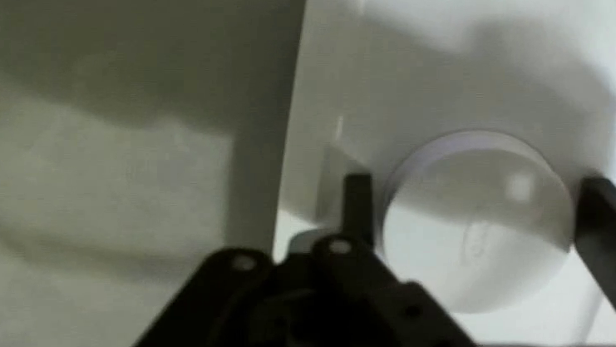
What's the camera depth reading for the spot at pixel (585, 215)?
I'd say 157 millimeters.
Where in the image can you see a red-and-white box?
There isn't a red-and-white box in this view.
